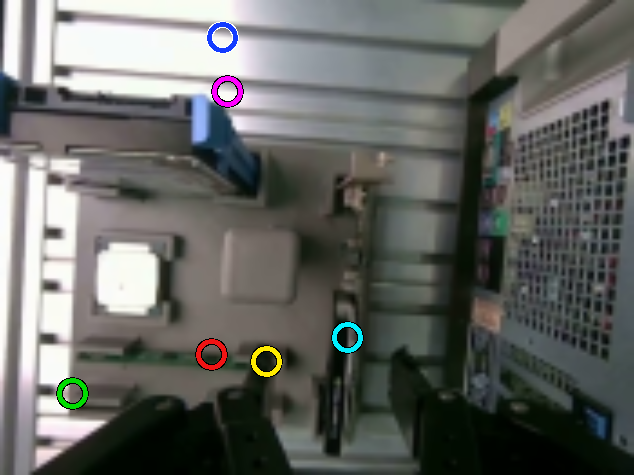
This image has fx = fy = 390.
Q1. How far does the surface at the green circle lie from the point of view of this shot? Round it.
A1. 29 centimeters.

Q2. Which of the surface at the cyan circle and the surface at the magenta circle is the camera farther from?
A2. The surface at the magenta circle.

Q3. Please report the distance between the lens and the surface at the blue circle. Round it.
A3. 29 centimeters.

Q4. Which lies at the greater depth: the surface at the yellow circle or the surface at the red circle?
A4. The surface at the red circle.

